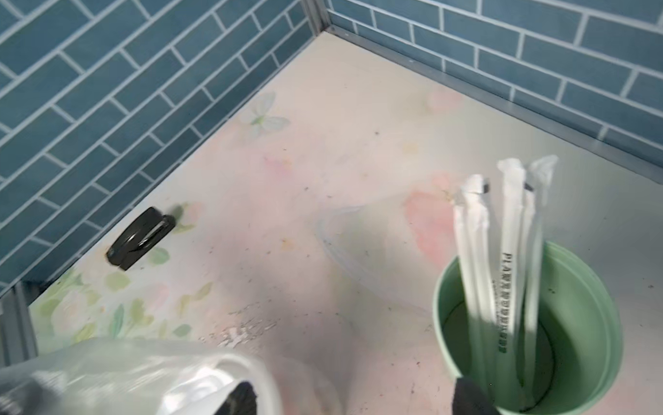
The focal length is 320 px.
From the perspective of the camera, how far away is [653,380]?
0.914ft

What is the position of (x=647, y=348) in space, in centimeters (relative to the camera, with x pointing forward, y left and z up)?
(29.0, -29.5, -12.2)

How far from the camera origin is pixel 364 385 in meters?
0.352

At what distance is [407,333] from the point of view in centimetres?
36.2

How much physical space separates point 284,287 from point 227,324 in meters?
0.088

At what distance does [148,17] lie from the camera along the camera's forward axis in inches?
20.47

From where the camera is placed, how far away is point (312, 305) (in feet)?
1.350

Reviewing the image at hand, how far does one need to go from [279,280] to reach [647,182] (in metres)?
0.452

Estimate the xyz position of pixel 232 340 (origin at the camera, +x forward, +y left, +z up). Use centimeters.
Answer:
(42.4, 12.6, -15.9)

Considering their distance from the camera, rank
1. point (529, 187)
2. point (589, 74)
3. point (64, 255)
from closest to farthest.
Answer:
1. point (529, 187)
2. point (589, 74)
3. point (64, 255)

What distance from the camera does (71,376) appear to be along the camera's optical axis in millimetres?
203

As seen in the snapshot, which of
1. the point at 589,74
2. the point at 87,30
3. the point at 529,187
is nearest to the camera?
the point at 529,187

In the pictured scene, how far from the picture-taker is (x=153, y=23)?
20.85 inches

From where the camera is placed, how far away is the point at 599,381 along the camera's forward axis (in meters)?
0.176

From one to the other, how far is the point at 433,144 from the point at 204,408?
40.0 centimetres

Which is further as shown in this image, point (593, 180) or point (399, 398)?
point (593, 180)

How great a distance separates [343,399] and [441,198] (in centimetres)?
25.4

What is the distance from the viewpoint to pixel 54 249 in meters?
0.611

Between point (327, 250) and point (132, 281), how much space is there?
0.320 meters

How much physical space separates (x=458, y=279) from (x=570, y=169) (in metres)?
0.262

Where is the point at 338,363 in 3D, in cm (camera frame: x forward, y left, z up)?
(37.1, -0.9, -16.5)

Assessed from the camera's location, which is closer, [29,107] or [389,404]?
[389,404]

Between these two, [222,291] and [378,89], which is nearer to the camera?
[222,291]
